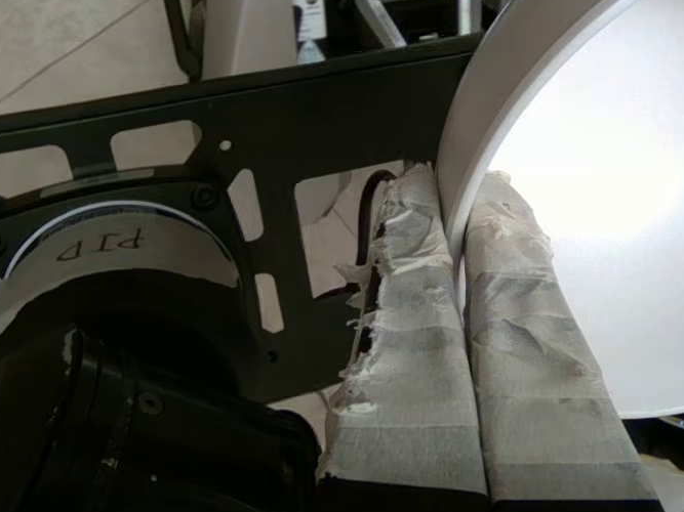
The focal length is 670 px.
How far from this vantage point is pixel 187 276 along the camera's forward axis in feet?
0.717

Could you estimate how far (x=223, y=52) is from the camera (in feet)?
2.487

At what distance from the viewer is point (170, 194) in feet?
0.868

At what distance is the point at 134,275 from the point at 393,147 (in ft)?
0.443

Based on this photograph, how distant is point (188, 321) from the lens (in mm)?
211

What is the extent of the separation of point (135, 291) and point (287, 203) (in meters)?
0.106

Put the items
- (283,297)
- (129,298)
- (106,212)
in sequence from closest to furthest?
(129,298) < (106,212) < (283,297)

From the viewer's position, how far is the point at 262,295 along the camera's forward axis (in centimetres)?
32.1

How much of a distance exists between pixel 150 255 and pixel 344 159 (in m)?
0.105

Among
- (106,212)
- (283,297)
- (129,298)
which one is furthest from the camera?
(283,297)

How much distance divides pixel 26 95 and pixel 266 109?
83.4 centimetres

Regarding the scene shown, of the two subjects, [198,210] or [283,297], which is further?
[283,297]

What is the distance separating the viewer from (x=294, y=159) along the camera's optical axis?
0.943 feet

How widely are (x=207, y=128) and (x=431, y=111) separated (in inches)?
3.77

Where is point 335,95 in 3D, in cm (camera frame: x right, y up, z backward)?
(-0.3, 6.7, -28.0)

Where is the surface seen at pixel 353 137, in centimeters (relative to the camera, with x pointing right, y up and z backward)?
(0.5, 5.1, -29.0)

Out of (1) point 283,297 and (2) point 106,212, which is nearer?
(2) point 106,212

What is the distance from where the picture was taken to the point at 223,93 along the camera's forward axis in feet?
0.892

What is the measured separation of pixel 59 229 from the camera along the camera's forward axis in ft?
0.826

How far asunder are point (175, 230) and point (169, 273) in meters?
0.040

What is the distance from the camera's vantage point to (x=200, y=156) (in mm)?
276

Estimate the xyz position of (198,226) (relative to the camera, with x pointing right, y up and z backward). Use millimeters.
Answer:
(-56, 12, -269)
